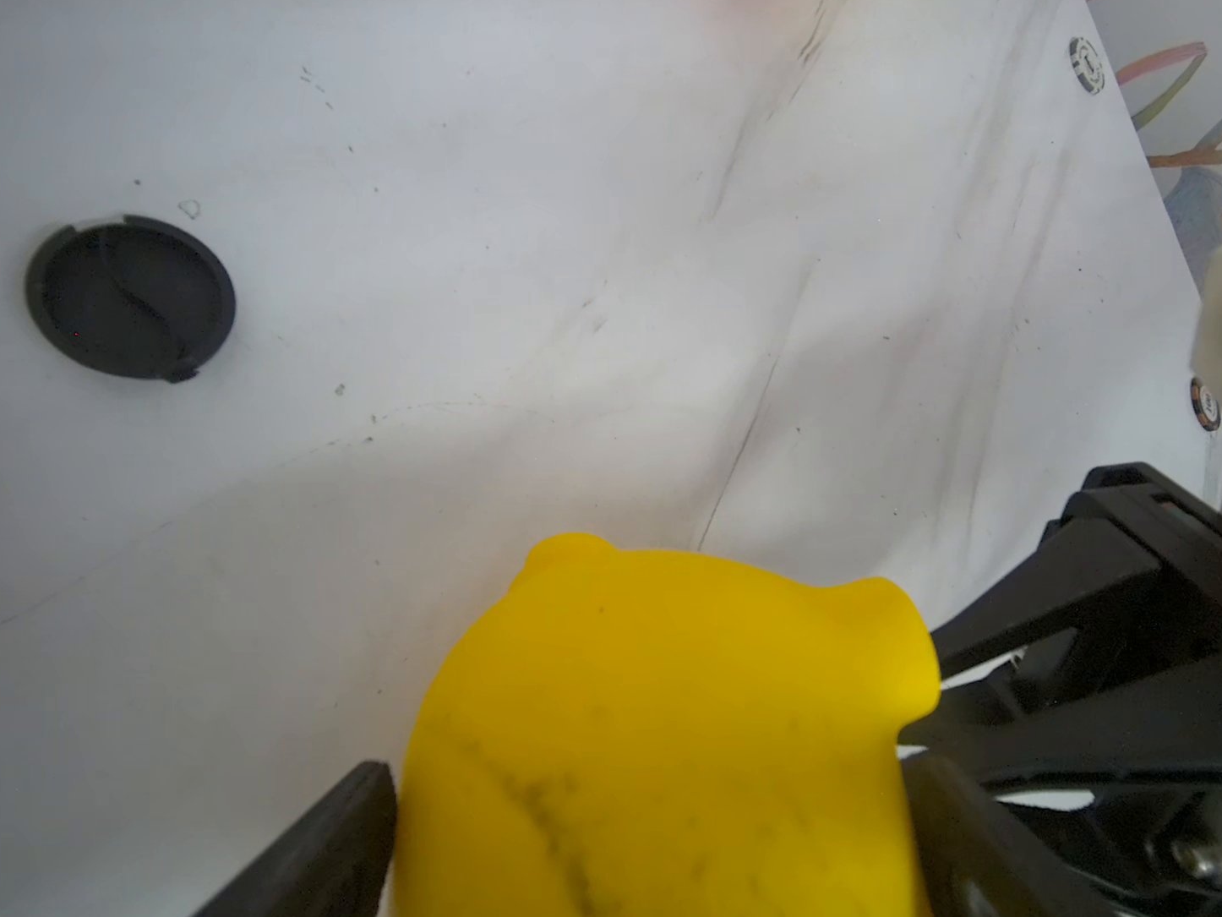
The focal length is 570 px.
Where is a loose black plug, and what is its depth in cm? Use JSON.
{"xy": [131, 297], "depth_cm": 12.7}
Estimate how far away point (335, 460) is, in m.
0.147
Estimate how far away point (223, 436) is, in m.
0.136
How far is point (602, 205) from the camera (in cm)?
19.8
